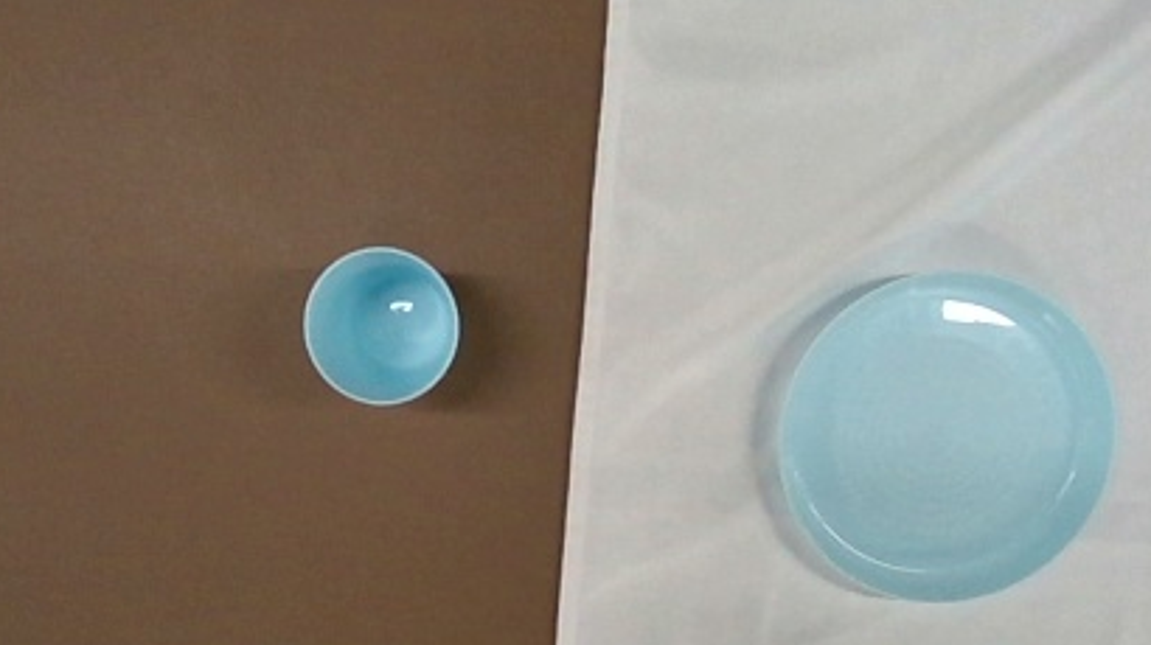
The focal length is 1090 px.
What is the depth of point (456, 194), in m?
0.602
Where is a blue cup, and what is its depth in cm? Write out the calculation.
Position in the image: (383, 329)
Opposite edges: (381, 248), (381, 405)
Size in pixels = 405 - 248 = 157 px
Physical size ≈ 8.6 cm
Depth = focal length × physical size / size in pixels = 1090 × 8.6 / 157 = 59.7 cm
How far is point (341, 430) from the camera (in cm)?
62.5
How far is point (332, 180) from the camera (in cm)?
60.3
